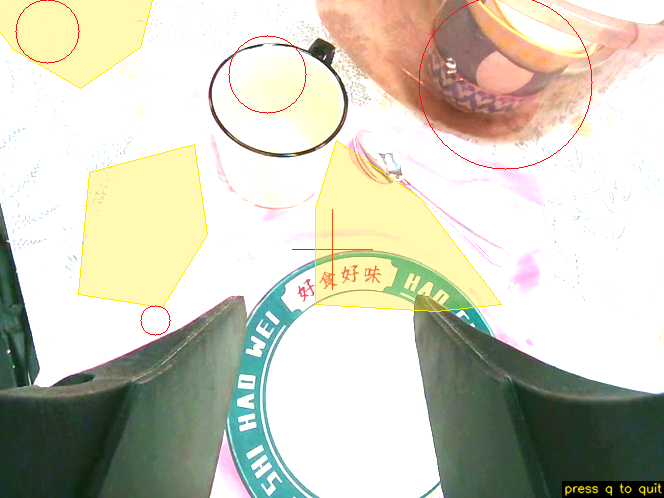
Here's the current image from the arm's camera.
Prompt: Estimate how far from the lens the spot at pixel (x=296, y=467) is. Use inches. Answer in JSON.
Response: {"estimate_in": 10.3}

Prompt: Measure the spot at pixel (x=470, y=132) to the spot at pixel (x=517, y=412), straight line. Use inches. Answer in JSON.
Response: {"estimate_in": 14.3}

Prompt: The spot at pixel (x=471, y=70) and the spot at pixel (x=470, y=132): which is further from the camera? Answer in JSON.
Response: {"estimate": "spot at pixel (x=470, y=132)"}

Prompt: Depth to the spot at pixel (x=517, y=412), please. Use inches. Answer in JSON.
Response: {"estimate_in": 2.6}

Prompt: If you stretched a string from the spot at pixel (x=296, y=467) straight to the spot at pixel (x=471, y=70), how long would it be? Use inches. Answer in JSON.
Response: {"estimate_in": 12.6}

